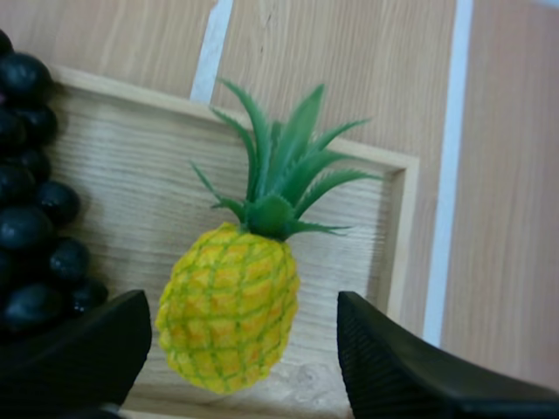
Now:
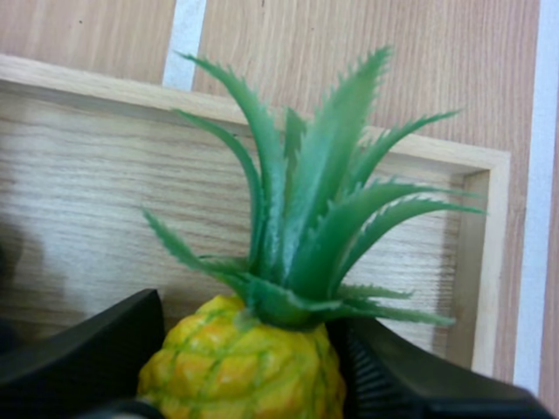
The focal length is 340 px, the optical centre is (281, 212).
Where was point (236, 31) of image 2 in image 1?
[242, 67]
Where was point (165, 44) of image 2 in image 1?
[193, 73]
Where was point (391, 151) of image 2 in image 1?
[342, 152]
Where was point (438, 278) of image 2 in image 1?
[373, 241]
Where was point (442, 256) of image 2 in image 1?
[376, 226]
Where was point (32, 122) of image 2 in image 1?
[102, 119]
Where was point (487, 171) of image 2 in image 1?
[404, 169]
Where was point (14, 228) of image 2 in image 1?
[85, 189]
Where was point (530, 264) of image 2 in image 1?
[439, 238]
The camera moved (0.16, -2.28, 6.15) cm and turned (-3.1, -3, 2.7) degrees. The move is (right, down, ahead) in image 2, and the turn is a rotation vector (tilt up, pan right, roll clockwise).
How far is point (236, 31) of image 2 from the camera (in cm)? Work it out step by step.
Same point in image 1: (242, 67)
Lens distortion: small
Corrected for the turn = (242, 67) rotated by (3.1, 3, -2.7) degrees = (252, 47)
Parallax in x = 252 - 236 = 16 px
Pixels from centre = 252 - 281 = -29 px
Depth = (focal length × move right - pixels from centre × move ahead) / parallax = (340 × 0.16 - (-29) × 6.15) / 16 = (54.4 - (-178.35)) / 16 = 232.75 / 16 = 14.5 cm
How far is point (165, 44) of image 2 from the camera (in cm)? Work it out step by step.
Same point in image 1: (193, 73)
Lens distortion: small
Corrected for the turn = (193, 73) rotated by (3.1, 3, -2.7) degrees = (203, 57)
Parallax in x = 203 - 165 = 38 px
Pixels from centre = 203 - 281 = -78 px
Depth = (focal length × move right - pixels from centre × move ahead) / parallax = (340 × 0.16 - (-78) × 6.15) / 38 = (54.4 - (-479.7)) / 38 = 534.1 / 38 = 14.1 cm
